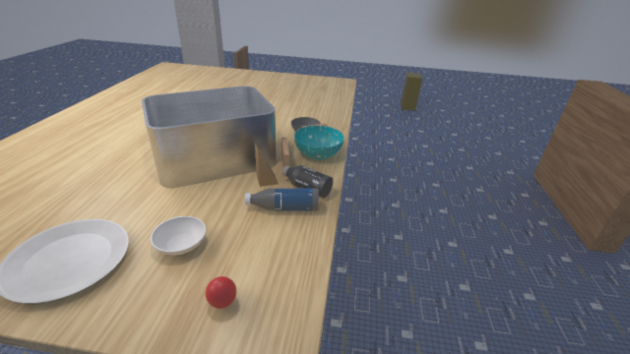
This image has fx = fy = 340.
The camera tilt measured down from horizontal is 33 deg.
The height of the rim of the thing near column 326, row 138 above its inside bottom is 6.8cm.
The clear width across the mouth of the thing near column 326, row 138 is 16.0cm.
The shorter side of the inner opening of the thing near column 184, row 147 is 24.3cm.
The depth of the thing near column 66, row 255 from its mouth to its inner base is 1.3cm.
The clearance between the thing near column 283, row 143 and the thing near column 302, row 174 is 1.3cm.
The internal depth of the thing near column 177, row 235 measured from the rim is 3.0cm.
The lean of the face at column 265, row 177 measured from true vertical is 0 deg.
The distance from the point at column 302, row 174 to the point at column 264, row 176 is 11.2cm.
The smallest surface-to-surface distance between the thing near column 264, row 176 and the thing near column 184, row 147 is 2.9cm.
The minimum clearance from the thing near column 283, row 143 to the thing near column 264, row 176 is 2.7cm.
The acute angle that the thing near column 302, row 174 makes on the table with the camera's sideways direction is 33 deg.
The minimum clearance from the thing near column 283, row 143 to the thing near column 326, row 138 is 2.7cm.
